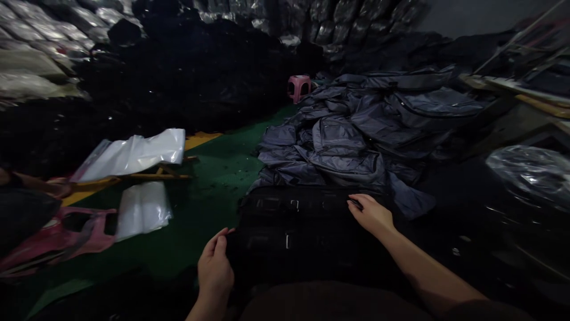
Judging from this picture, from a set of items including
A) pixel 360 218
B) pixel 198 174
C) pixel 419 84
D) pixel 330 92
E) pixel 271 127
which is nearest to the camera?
pixel 360 218

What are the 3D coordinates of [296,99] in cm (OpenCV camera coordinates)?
(11.3, -134.1, 226.6)

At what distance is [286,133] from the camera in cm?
147.2

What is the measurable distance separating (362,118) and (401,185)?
0.670 meters

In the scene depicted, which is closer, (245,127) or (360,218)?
(360,218)

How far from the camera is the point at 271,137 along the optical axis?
143.7 centimetres

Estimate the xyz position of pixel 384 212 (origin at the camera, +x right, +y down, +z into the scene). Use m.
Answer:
(0.224, 0.157, 0.329)

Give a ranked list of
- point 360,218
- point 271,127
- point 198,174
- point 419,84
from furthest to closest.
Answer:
point 271,127
point 198,174
point 419,84
point 360,218

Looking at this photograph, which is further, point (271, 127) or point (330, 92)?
point (271, 127)

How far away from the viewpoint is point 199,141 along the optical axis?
1571 millimetres

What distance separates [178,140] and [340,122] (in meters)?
1.223

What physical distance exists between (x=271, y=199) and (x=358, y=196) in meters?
0.240

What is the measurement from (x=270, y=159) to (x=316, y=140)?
42.4cm

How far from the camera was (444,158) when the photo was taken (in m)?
0.966

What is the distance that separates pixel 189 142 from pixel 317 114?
145.6cm

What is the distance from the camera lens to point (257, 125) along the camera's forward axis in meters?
1.614

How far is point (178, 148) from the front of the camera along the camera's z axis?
929mm

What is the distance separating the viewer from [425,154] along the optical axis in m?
0.963

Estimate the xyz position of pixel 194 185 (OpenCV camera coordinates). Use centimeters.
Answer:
(-73.0, 24.3, 109.0)

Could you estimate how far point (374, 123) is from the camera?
1015 mm

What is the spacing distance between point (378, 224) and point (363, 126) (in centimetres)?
97.7

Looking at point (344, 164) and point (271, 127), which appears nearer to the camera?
point (344, 164)

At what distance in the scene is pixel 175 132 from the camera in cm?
101.2
